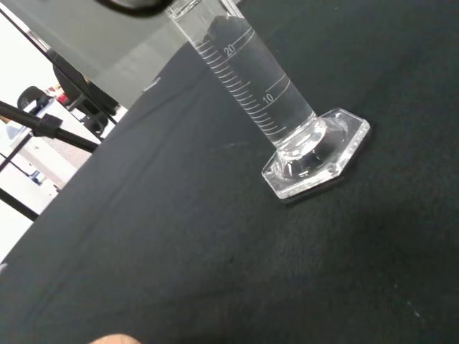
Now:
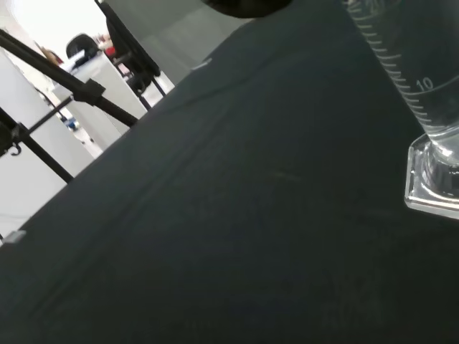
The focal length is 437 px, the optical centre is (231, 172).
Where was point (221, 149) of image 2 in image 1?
[179, 144]
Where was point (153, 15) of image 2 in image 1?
[99, 53]
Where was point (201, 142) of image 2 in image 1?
[160, 144]
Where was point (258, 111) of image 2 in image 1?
[206, 106]
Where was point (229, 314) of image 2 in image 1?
[201, 257]
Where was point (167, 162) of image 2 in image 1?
[131, 168]
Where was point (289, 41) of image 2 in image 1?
hidden
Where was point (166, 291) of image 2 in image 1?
[145, 261]
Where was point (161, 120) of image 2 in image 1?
[120, 138]
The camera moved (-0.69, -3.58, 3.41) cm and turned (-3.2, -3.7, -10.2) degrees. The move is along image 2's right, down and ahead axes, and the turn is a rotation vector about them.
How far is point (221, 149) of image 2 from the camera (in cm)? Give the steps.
Match in image 1: (179, 144)
Lens distortion: small
With the camera's turn undone = (179, 144) rotated by (3.2, 3.7, 10.2) degrees = (215, 113)
Parallax in y = 113 − 149 = -36 px
Pixels from centre = 113 − 172 = -59 px
Depth = (focal length × move down − pixels from centre × move ahead) ÷ parallax = (437 × (-3.58) − (-59) × 3.41) ÷ (-36) = (-1564.46 − (-201.19)) ÷ (-36) = -1363.27 ÷ (-36) = 37.9 cm
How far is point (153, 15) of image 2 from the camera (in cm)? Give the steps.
Match in image 1: (99, 53)
Lens distortion: small
With the camera's turn undone = (99, 53) rotated by (3.2, 3.7, 10.2) degrees = (152, 9)
Parallax in y = 9 − 15 = -6 px, too small to triangulate
Depth by eye ≈ 202.8 cm
